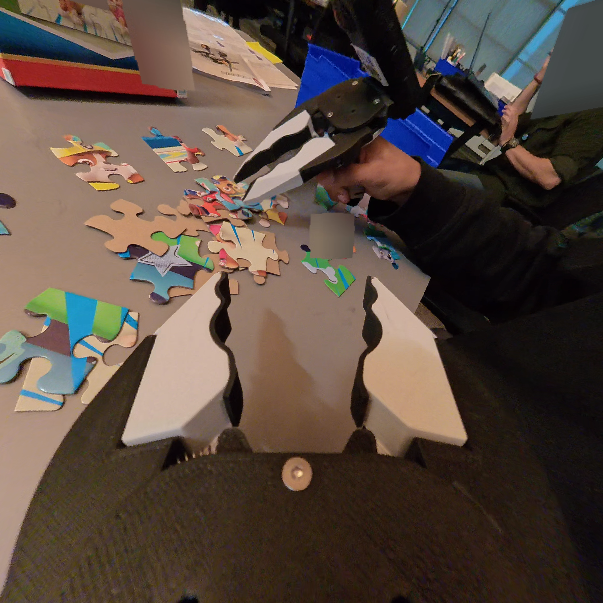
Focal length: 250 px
Is it the case that the blue bin at x=332, y=75 is closer to the camera than the seated person at x=554, y=153?
Options: No | Yes
Yes
Is it the case that the dark sleeve at x=463, y=235 is closer to the camera than the point at x=313, y=81?
Options: No | Yes
Yes
Is it the case that the point at x=292, y=331 is closer to the camera than the point at x=189, y=350?
Options: No | Yes
No
Is it the case that the point at x=522, y=419 is closer to the camera than the point at x=514, y=244?
Options: Yes | No
Yes
the depth at the point at x=409, y=94?
Options: 17 inches | 9 inches | 5 inches
9 inches
